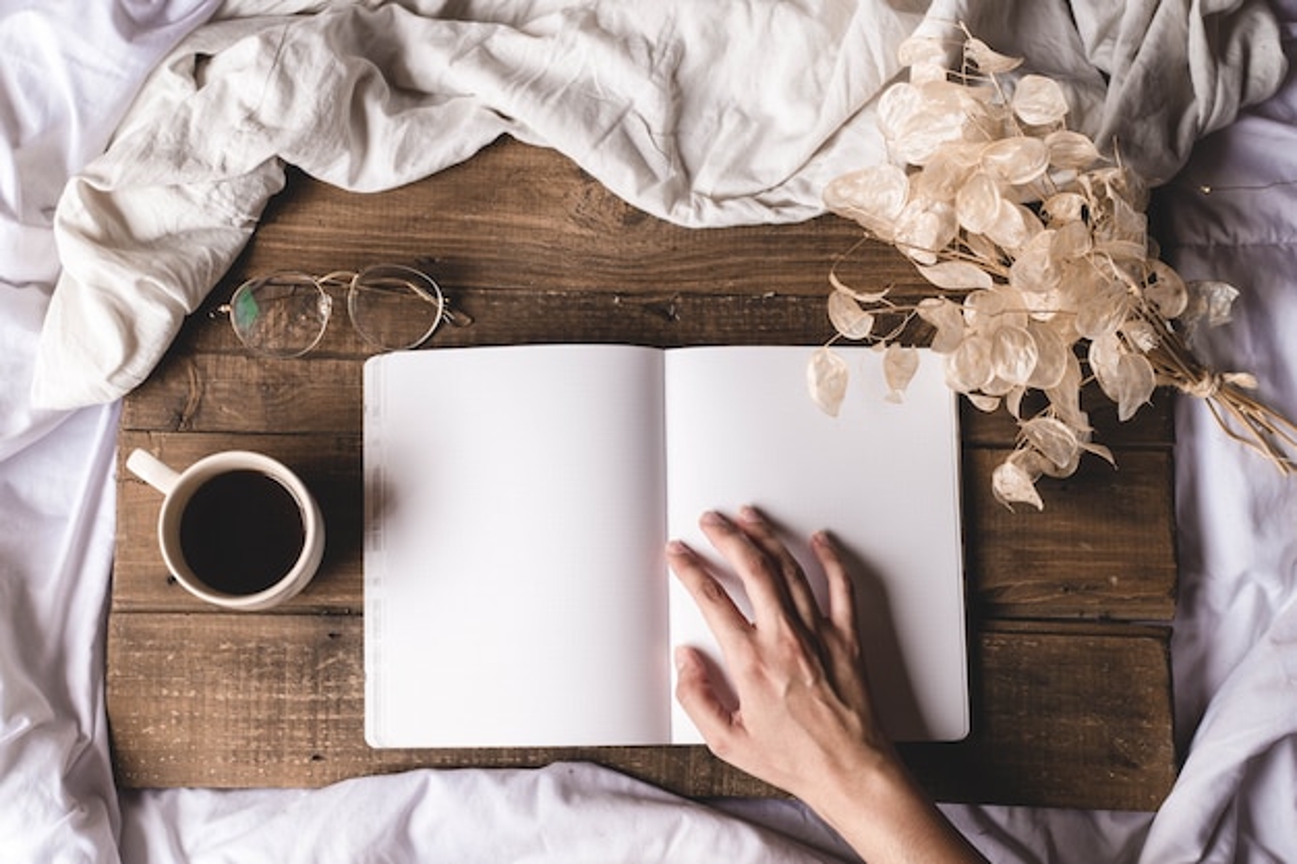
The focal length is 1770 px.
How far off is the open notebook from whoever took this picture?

Estimated at 0.90 metres.

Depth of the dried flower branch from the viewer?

The depth is 0.78 metres.

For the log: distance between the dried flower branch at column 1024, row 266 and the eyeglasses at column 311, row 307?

I get 0.37 metres.

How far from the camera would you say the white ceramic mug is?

It's about 0.88 metres away.

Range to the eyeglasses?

Looks like 0.93 metres.

